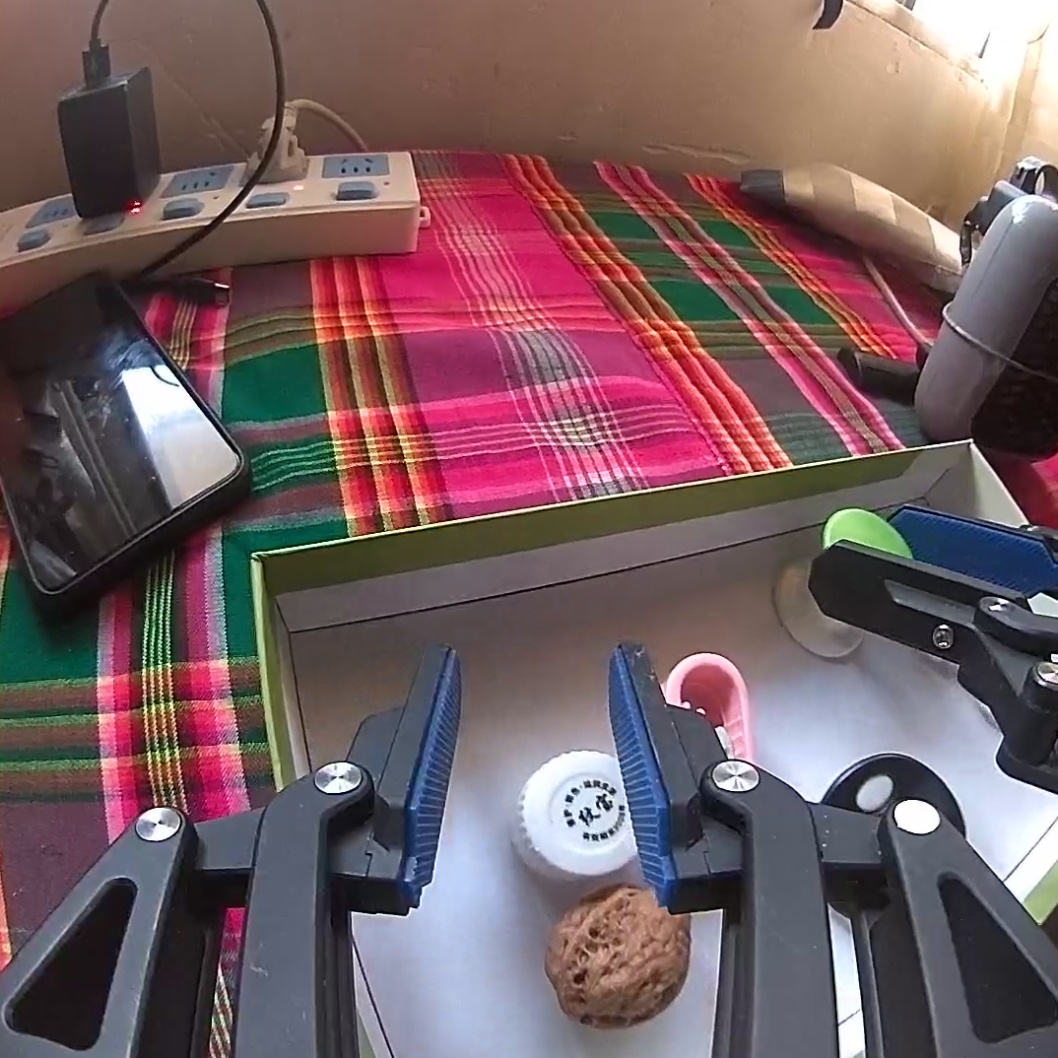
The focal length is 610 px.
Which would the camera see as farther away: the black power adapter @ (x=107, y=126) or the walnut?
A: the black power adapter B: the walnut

A: the black power adapter

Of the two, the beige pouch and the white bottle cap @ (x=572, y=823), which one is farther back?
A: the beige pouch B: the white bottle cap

A: the beige pouch

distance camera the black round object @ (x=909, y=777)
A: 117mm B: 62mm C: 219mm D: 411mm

A: 117mm

